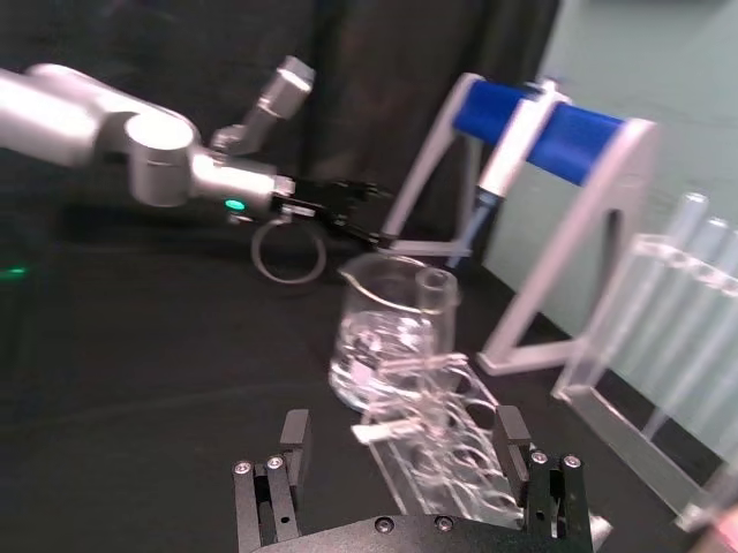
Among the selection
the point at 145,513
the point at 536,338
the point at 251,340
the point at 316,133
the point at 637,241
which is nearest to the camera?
the point at 145,513

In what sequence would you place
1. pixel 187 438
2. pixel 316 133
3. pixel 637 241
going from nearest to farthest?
1. pixel 187 438
2. pixel 637 241
3. pixel 316 133

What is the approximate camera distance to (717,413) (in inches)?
16.36

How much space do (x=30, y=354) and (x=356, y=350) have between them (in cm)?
27.3

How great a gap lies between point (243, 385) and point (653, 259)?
1.212 feet

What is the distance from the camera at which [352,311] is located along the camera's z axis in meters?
0.362

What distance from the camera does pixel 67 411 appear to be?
0.336 metres

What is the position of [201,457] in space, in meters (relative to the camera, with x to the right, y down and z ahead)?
(-0.120, 0.130, 0.325)

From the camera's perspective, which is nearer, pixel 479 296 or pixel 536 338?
pixel 536 338

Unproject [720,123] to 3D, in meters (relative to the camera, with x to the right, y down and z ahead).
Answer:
(0.528, -0.231, 0.676)

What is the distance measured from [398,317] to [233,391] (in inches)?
6.33

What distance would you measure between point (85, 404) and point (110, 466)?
0.064 m

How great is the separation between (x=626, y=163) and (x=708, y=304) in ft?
0.453

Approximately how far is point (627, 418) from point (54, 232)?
2.248 feet

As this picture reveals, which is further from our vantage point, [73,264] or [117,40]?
[117,40]

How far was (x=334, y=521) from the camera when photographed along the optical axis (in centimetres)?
30.6

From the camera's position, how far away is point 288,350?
1.476 ft

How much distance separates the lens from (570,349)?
0.535m

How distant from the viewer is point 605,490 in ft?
1.243

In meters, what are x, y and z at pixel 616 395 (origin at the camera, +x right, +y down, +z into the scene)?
(0.274, 0.131, 0.498)

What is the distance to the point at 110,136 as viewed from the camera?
1.553 feet

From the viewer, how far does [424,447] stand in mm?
362

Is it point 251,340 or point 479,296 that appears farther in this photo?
point 479,296
